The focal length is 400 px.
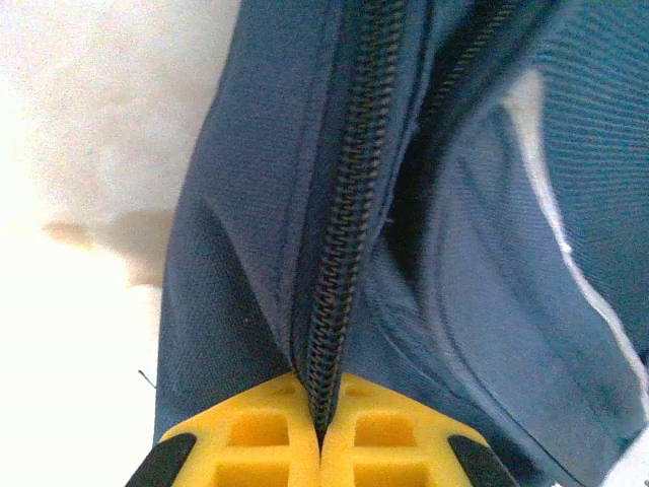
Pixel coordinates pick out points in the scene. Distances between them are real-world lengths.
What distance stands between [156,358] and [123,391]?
1.4 centimetres

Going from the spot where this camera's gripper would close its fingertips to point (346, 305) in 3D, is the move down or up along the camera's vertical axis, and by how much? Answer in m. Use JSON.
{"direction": "up", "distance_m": 0.023}

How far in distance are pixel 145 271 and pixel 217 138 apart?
0.049 m

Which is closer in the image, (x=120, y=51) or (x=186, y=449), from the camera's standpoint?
(x=186, y=449)

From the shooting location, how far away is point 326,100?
0.260 ft

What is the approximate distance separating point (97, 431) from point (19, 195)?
7.9 cm

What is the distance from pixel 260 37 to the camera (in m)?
0.088

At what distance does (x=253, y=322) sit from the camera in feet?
0.352

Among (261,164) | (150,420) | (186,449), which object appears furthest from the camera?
(150,420)

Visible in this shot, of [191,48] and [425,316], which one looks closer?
[191,48]

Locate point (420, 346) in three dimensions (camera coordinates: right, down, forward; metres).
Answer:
(0.039, 0.037, 0.150)

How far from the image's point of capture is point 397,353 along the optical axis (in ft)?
0.489

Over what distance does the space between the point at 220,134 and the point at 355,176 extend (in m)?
0.038

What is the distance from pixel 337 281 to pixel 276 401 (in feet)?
0.084

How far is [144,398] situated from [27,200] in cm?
7.2

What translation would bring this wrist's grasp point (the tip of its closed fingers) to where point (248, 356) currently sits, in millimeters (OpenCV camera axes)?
(-20, -4, 16)

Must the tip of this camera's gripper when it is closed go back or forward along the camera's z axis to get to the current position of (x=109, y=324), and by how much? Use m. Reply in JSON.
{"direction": "forward", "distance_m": 0.024}

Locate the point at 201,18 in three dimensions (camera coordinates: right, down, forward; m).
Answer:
(-0.030, -0.059, 0.102)

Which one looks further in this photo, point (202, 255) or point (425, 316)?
point (425, 316)

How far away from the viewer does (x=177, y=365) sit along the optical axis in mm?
115

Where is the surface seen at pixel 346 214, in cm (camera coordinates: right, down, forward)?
(0.6, -0.6, 7.8)

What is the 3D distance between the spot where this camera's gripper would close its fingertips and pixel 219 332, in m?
0.033

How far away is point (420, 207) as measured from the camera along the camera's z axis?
0.127 m

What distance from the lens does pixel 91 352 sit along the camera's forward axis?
11.8 centimetres

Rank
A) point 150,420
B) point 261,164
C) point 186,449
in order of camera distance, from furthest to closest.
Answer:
point 150,420 → point 261,164 → point 186,449

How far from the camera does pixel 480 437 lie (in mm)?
63

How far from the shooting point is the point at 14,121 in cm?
9.1
